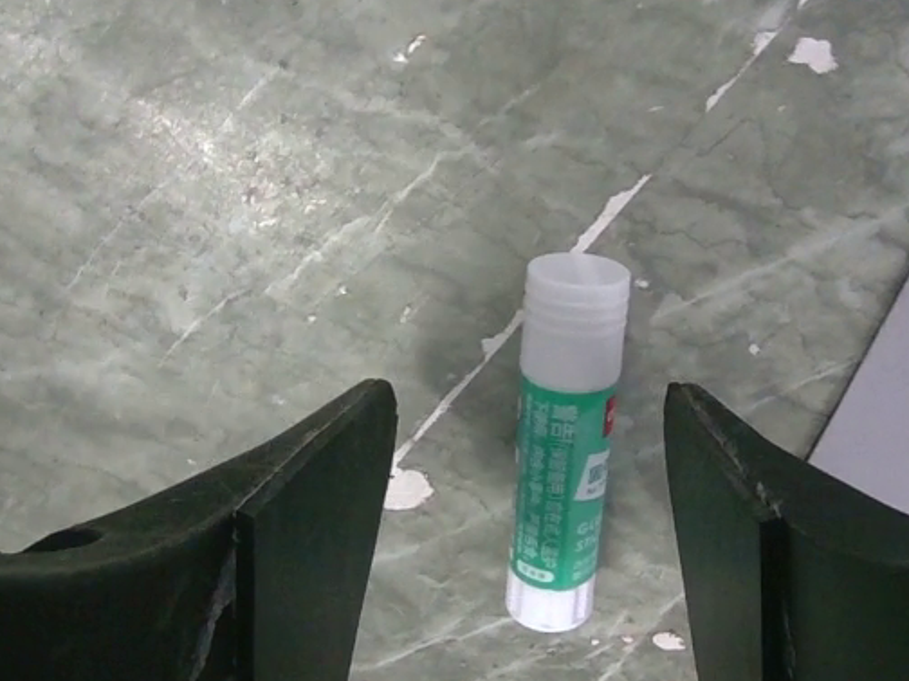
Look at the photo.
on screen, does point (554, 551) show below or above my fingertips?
Below
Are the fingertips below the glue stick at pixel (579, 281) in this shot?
Yes
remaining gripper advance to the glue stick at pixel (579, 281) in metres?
~0.015 metres
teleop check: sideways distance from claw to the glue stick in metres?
Right: 0.010 metres
